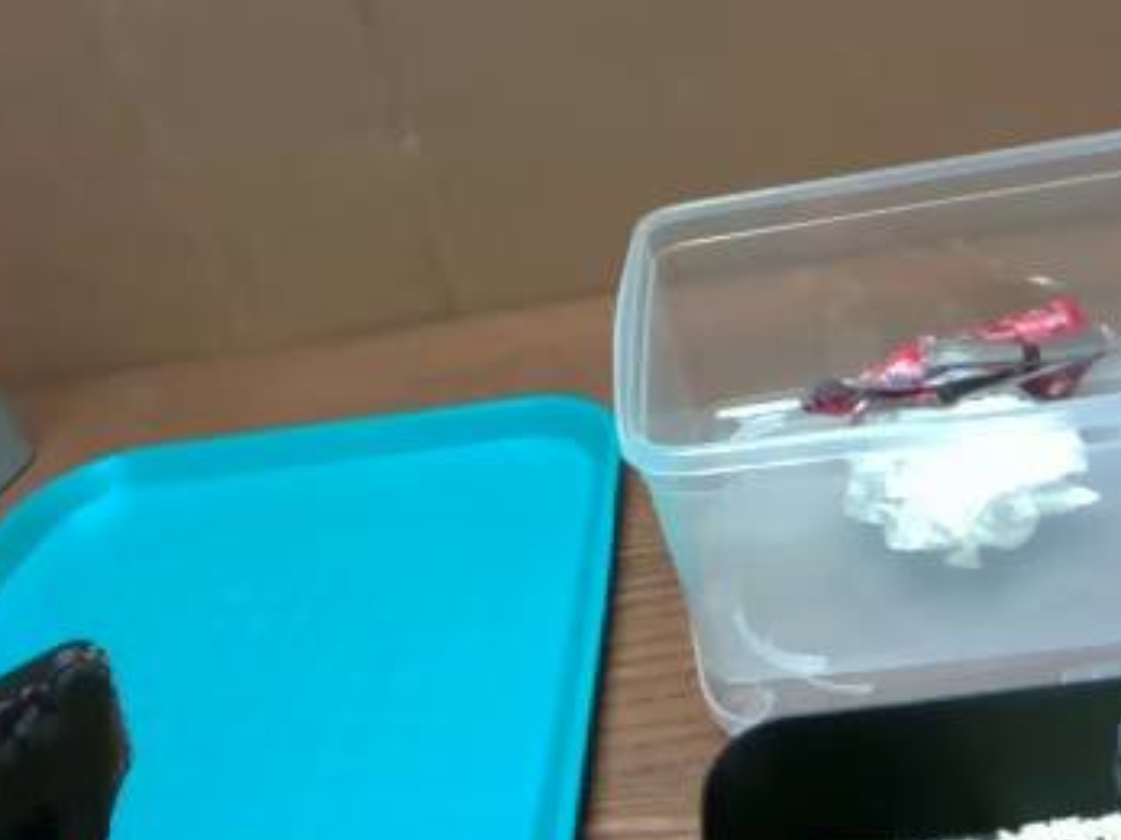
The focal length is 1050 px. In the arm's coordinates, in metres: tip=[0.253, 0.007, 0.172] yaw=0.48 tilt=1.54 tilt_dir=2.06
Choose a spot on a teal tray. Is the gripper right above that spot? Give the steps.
Teal tray: at (327, 579)
Spot straight below the gripper: below the image
Gap right in the image ≈ -0.163 m
Gap up in the image ≈ 0.270 m
Image right, in the arm's axes = (cos(yaw), sin(yaw)) = (cos(0.48), sin(0.48)) = (0.887, 0.462)
Image up, in the arm's axes = (-sin(yaw), cos(yaw)) = (-0.462, 0.887)
Move = gap right × image right + gap up × image up = -0.163 × (0.887, 0.462) + 0.270 × (-0.462, 0.887) = (-0.269, 0.164) m
New position = tip + move = (0.253, 0.007) + (-0.269, 0.164) = (-0.016, 0.171) m
Length of the move = √((-0.269)² + 0.164²) = 0.315 m
Lined up (within 0.02 m)? 0.315 ≥ 0.02, so no
